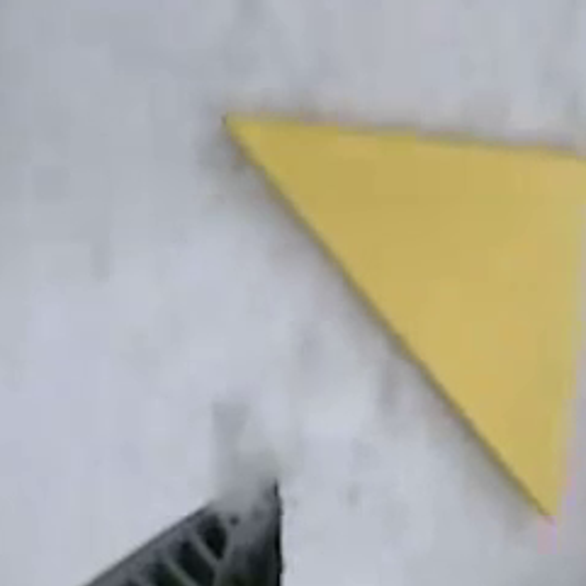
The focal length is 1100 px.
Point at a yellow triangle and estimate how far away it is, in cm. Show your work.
Position in the image: (458, 237)
Edge pixels: (385, 320), (581, 159)
Apparent size = √((581 − 385)² + (320 − 159)²) = 254 px
True size ≈ 4.4 cm
Distance = focal length × true size / apparent size = 1100 × 4.4 / 254 = 19.1 cm
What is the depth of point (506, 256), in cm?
19.5
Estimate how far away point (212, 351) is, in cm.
20.3
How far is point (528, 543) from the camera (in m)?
0.209
